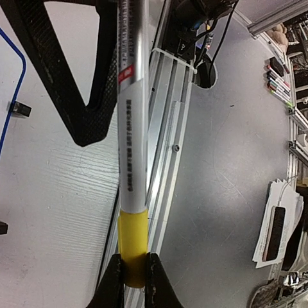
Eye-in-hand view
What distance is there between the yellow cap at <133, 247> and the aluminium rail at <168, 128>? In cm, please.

29.9 centimeters

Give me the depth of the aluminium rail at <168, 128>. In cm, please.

36.7 centimeters

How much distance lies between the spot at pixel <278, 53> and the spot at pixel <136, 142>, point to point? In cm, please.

83.1 centimeters

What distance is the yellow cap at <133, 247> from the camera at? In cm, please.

8.0 centimeters

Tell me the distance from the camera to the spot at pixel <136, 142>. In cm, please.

7.1 centimeters

